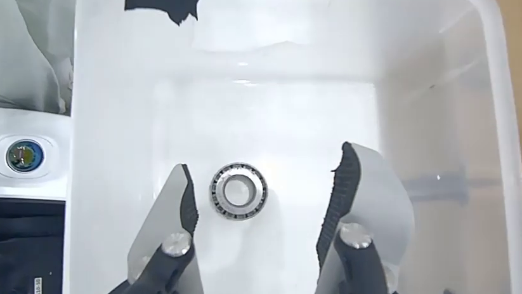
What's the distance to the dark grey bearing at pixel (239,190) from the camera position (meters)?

0.212 m

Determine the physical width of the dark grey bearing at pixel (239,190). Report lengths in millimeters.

38 mm

